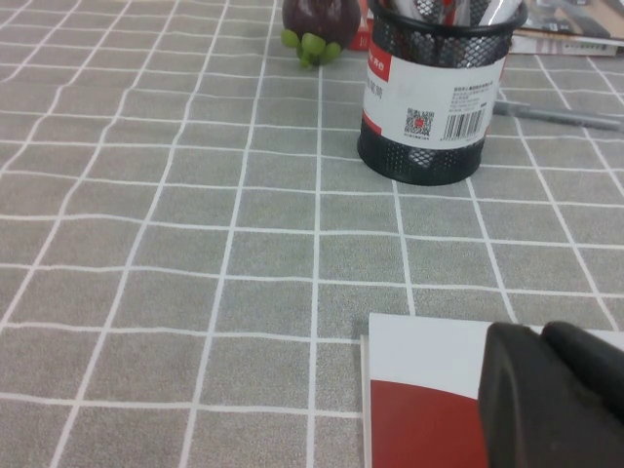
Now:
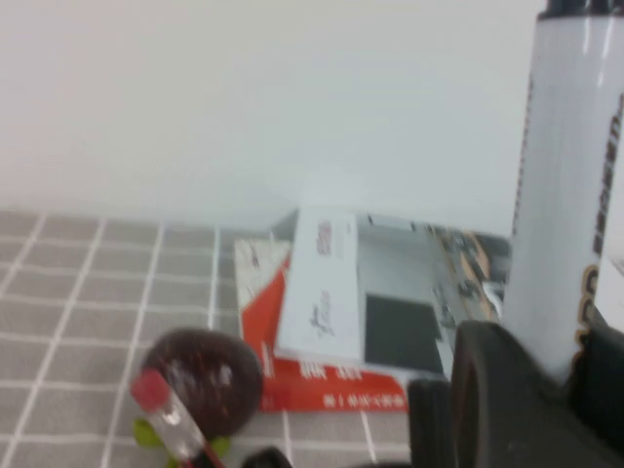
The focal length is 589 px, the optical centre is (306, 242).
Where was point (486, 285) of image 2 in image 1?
out of view
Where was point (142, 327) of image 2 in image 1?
[276, 15]
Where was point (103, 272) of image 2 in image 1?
out of view
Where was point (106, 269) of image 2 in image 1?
out of view
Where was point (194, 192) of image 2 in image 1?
out of view
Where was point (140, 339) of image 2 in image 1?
[276, 20]
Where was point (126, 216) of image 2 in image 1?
out of view
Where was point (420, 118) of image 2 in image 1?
out of view
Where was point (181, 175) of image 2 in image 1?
out of view
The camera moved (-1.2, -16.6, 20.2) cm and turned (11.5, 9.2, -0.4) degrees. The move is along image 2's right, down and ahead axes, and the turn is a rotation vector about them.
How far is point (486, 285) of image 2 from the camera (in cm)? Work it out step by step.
In image 1: out of view, so can't triangulate
Depth ≈ 47.2 cm
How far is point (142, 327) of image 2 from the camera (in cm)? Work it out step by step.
In image 1: (276, 15)
Lens distortion: small
Without the rotation = (276, 15) rotated by (-11.5, -9.2, 0.4) degrees = (185, 139)
Shift in y = 139 − 327 = -188 px
Pixels from centre = 139 − 242 = -103 px
Depth = (focal length × move down − pixels from centre × move ahead) / shift = (589 × (-16.6) − (-103) × 20.2) / (-188) = (-9777.4 − (-2080.6)) / (-188) = -7696.8 / (-188) = 40.9 cm
